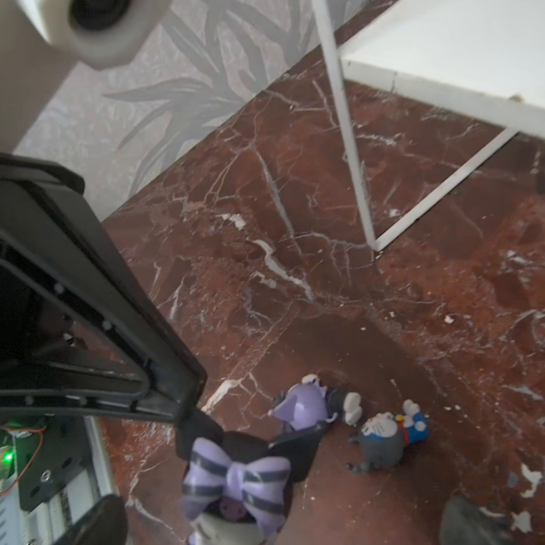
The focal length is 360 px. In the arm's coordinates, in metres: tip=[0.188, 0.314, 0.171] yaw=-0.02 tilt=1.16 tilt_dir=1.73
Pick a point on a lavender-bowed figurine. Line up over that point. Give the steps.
Lavender-bowed figurine: pixel (243, 473)
Where the gripper would land: (282, 515)
Gap right in the image ≈ -0.010 m
Gap up in the image ≈ 0.010 m
Image right, in the arm's axes = (cos(yaw), sin(yaw)) = (cos(-0.02), sin(-0.02)) = (1.000, -0.020)
Image up, in the arm's axes = (-sin(yaw), cos(yaw)) = (0.020, 1.000)
Move = gap right · image right + gap up · image up = -0.010 · (1.000, -0.020) + 0.010 · (0.020, 1.000) = (-0.010, 0.010) m
Goal = tip + move = (0.188, 0.314) + (-0.010, 0.010) = (0.178, 0.324) m
Distance to move = √((-0.010)² + 0.010²) = 0.014 m
Lined up before moving (within 0.02 m)? 0.014 < 0.02, so yes
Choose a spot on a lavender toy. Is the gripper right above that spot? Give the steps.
Lavender toy: pixel (307, 406)
Where the gripper would land: (282, 515)
Gap right in the image ≈ -0.029 m, after correcting for the viewing angle (in raw pixels, the point is right of the landing spot)
Gap up in the image ≈ 0.081 m
Image right, in the arm's axes = (cos(yaw), sin(yaw)) = (cos(-0.02), sin(-0.02)) = (1.000, -0.020)
Image up, in the arm's axes = (-sin(yaw), cos(yaw)) = (0.020, 1.000)
Move = gap right · image right + gap up · image up = -0.029 · (1.000, -0.020) + 0.081 · (0.020, 1.000) = (-0.027, 0.082) m
Goal = tip + move = (0.188, 0.314) + (-0.027, 0.082) = (0.161, 0.396) m
Distance to move = √((-0.027)² + 0.082²) = 0.086 m
Lined up (within 0.02 m)? 0.086 ≥ 0.02, so no
